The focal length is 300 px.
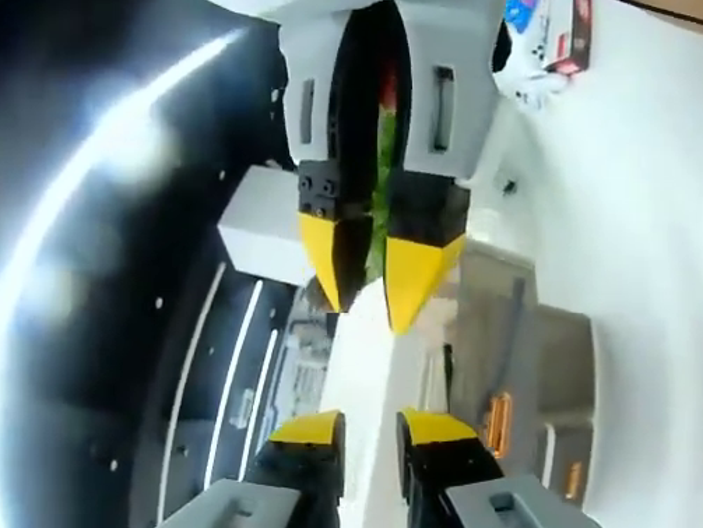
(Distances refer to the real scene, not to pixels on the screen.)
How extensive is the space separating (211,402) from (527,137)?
4.613m

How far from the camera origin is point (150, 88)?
4.555ft

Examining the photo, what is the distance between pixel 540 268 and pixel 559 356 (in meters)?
0.185

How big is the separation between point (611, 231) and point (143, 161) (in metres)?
2.804

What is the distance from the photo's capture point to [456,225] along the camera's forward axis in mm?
92

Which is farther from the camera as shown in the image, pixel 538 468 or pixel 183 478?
pixel 183 478

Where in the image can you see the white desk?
[668,240]

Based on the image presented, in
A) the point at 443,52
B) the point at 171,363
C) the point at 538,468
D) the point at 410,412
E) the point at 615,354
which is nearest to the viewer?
the point at 443,52

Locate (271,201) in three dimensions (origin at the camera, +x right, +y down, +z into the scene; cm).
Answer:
(-92.7, -72.2, 331.2)

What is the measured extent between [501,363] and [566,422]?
142mm

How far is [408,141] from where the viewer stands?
0.271ft

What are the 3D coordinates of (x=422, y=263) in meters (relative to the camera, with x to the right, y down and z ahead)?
(0.023, 0.000, 0.095)

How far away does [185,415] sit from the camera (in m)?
3.036

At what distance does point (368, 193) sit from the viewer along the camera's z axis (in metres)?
0.117

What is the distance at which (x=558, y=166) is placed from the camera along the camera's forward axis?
0.347m

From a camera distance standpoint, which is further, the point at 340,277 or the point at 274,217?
the point at 274,217

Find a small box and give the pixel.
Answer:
(562, 28)

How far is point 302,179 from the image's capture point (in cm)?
11.2

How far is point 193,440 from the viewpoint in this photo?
3.172 m
